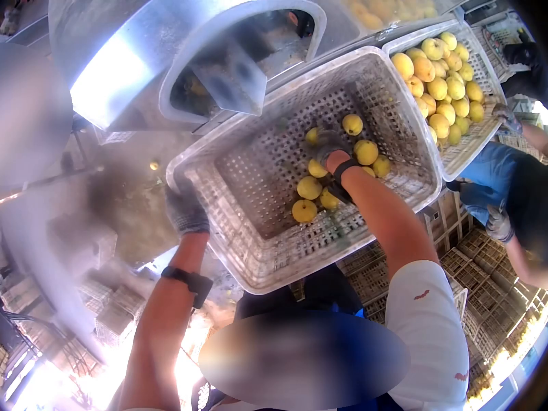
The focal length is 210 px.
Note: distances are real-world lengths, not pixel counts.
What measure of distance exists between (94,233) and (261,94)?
2286mm

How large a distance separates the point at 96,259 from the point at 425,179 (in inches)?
104.96

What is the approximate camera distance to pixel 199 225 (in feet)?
1.249

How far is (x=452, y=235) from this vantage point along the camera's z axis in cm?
146.7

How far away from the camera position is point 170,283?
296mm

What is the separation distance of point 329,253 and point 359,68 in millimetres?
449

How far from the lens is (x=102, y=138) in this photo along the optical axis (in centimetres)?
114.6

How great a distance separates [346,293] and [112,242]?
2.121 meters

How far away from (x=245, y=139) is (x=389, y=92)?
0.447 metres

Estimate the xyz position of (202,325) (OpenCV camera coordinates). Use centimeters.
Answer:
(-69.2, 121.9, 177.5)

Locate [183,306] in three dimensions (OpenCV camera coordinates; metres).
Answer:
(-0.148, 0.170, 0.298)

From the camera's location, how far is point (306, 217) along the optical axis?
633 millimetres

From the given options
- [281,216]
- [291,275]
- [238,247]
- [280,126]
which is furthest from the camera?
[281,216]

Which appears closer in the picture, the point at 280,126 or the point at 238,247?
the point at 238,247

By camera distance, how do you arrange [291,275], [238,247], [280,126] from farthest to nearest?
1. [280,126]
2. [238,247]
3. [291,275]

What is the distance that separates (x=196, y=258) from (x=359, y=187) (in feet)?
1.147

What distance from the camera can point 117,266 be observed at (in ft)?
5.632

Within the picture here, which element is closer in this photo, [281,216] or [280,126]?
[280,126]

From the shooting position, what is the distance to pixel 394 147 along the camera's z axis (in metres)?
0.526

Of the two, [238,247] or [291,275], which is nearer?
[291,275]

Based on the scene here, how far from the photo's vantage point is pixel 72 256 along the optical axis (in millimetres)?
1538

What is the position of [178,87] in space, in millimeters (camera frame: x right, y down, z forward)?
(-153, -195, 280)

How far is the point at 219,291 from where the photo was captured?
5.676ft
